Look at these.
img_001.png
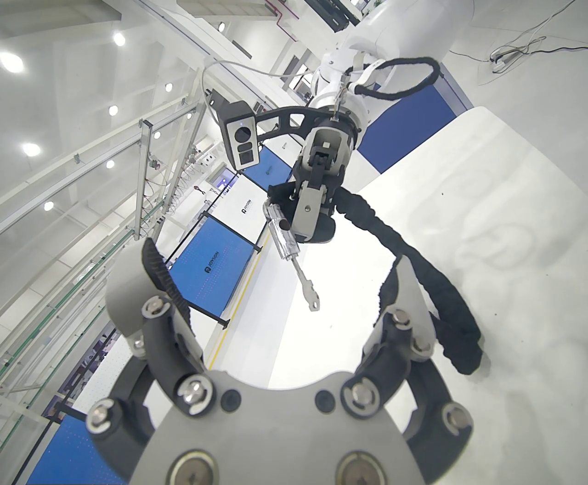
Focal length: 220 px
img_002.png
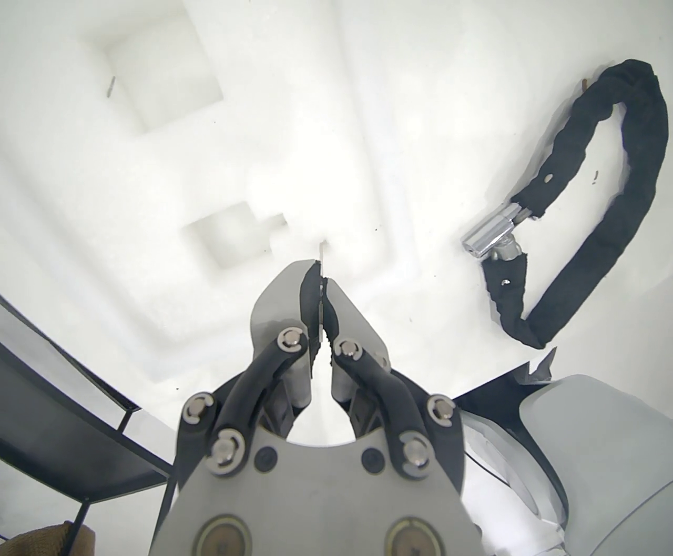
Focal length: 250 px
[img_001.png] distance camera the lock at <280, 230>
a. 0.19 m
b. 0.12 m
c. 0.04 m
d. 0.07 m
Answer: a
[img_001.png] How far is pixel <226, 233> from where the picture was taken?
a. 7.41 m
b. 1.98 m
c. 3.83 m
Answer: c
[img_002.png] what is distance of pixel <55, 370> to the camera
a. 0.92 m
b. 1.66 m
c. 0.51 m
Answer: a
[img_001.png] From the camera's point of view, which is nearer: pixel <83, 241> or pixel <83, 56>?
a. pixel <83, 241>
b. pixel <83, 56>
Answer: b
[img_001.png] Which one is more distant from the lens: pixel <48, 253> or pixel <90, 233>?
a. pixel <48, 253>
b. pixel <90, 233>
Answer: b
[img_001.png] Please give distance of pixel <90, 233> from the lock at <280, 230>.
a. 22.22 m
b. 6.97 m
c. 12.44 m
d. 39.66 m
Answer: b
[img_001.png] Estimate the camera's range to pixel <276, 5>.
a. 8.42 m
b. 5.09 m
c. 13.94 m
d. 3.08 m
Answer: b
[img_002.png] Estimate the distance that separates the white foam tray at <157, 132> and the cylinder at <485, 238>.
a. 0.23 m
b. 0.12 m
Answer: a
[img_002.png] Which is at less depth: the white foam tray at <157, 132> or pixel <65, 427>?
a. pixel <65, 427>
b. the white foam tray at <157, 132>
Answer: b
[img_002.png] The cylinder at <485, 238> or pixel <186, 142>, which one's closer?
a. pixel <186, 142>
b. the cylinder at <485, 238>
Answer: a
